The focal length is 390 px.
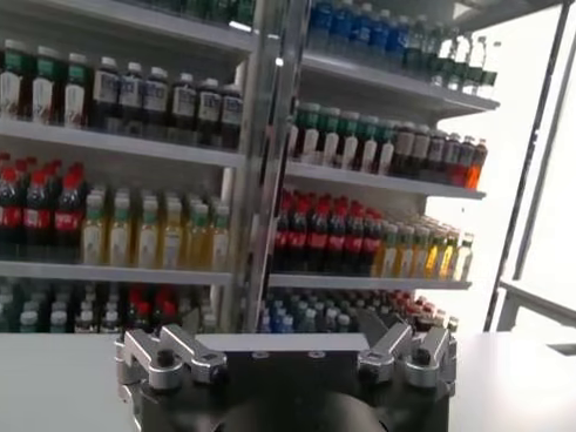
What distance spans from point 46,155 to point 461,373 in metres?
1.30

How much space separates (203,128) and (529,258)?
2485 millimetres

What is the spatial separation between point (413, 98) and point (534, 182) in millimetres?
1491

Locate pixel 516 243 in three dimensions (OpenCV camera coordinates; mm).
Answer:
(1421, 173, 2524)

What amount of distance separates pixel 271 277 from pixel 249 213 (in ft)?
0.80

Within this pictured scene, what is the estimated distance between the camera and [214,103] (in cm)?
112.3

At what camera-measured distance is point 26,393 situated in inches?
15.96

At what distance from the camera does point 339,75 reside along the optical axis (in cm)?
131.5

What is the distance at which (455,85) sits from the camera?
149.4 centimetres

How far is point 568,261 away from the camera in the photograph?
281.1cm

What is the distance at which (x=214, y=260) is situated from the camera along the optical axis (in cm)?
116.1

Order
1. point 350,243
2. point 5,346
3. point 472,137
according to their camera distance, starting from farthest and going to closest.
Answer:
1. point 472,137
2. point 350,243
3. point 5,346

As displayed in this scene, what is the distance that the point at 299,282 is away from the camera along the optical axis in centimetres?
127.1

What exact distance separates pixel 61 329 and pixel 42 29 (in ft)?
3.02

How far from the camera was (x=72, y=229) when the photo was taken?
99.4 cm

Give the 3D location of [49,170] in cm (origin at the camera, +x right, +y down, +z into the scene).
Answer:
(-69.3, -13.2, 107.0)

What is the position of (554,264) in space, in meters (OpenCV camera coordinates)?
(1.816, 0.334, 2.784)

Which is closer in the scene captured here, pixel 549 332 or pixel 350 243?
pixel 350 243

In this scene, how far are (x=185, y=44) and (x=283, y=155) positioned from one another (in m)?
0.47

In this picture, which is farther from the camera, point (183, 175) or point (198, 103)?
point (183, 175)

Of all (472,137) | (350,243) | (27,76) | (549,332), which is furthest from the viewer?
(549,332)

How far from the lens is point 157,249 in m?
1.11

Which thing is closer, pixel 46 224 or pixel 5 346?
pixel 5 346
